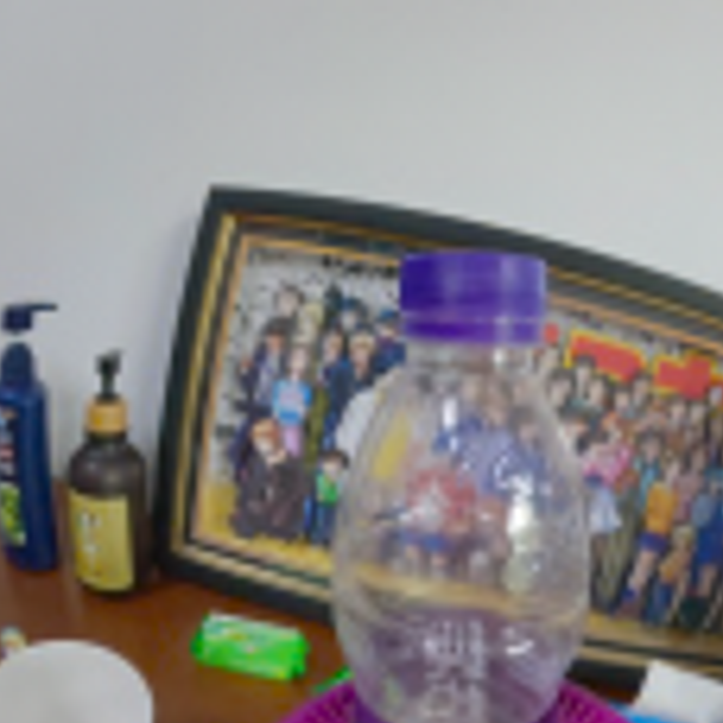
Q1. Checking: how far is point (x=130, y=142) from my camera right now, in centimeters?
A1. 52.4 cm.

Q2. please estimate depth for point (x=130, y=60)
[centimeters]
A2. About 51.4 cm.

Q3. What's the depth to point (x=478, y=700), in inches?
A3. Maybe 3.3 in.

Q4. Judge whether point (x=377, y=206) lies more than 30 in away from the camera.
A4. no

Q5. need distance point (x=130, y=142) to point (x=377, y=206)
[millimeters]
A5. Roughly 311 mm.

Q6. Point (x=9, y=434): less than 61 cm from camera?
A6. yes

